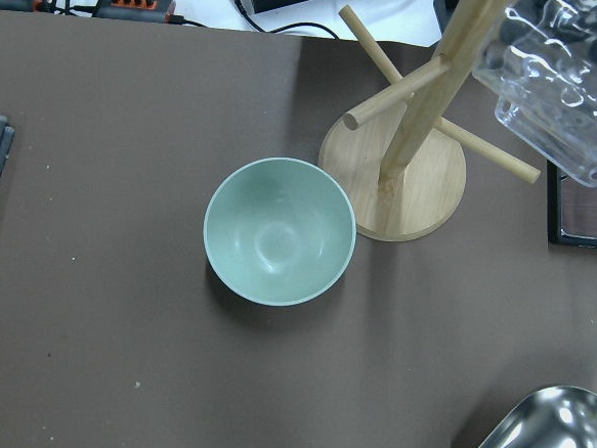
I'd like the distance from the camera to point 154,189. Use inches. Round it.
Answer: 19 inches
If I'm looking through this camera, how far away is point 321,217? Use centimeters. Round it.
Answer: 45 centimeters
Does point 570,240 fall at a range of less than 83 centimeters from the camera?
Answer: yes
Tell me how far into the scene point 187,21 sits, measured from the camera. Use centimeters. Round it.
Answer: 63 centimeters
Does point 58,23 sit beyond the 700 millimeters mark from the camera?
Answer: no
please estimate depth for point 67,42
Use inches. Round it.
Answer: 20 inches
